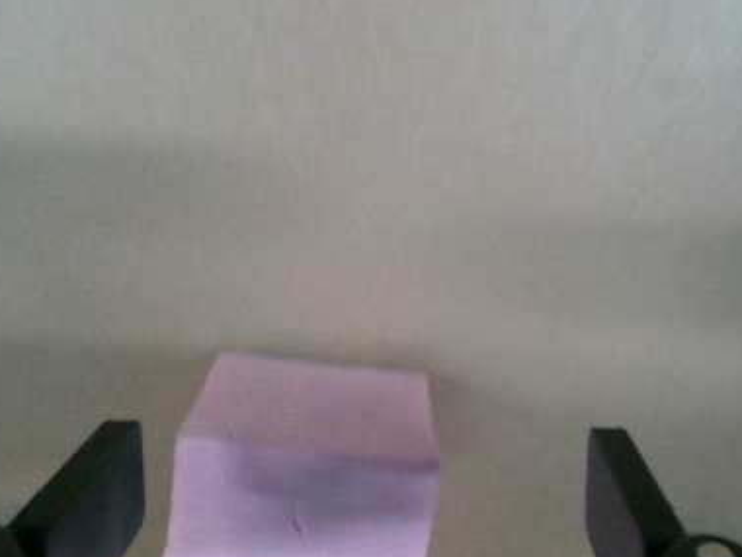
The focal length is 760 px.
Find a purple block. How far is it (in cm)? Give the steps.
Pixel: (307, 495)
Opposite edges: (172, 494), (432, 524)
Apparent size = √((432 - 172)² + (524 - 494)²) = 262 px
True size ≈ 6.0 cm
Depth = focal length · true size / apparent size = 760 · 6.0 / 262 = 17.4 cm
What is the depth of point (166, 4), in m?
0.219
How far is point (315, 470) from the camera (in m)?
0.173
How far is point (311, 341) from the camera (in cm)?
23.3
